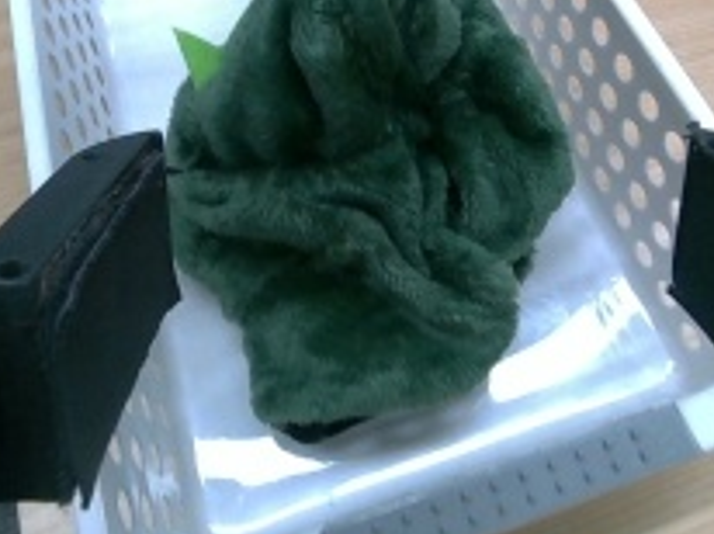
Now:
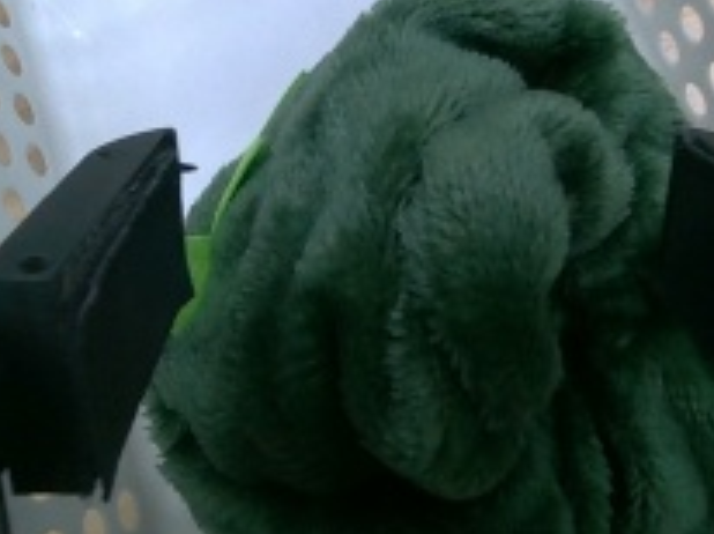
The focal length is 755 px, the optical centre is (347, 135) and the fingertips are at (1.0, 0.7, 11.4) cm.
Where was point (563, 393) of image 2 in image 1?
[424, 144]
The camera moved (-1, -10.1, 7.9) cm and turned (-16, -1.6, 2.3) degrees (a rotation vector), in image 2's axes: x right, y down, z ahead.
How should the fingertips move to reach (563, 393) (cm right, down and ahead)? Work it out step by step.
Match in image 1: (424, 144)
Lens distortion: small
Without the rotation = (424, 144) rotated by (16, 1.6, -2.3) degrees = (445, -76)
Shift in y = -76 - 393 = -469 px
Pixels from centre = -76 - 135 = -211 px
Depth = (focal length · move down - pixels from centre · move ahead) / shift = (755 · (-10.1) - (-211) · 7.9) / (-469) = (-7625.5 - (-1666.9)) / (-469) = -5958.6 / (-469) = 12.7 cm
Right of the camera = (x - centre x) · depth / focal length = (563 - 347) · 12.7 / 755 = 3.6 cm
Down from the camera = (y - centre y) · depth / focal length = (393 - 135) · 12.7 / 755 = 4.3 cm
From the fingertips = (right, down, depth) - fingertips = (3.6, 4.3, 12.7) - (1.0, 0.7, 11.4) = (2.6, 3.6, 1.3) cm
Between the fingers? no
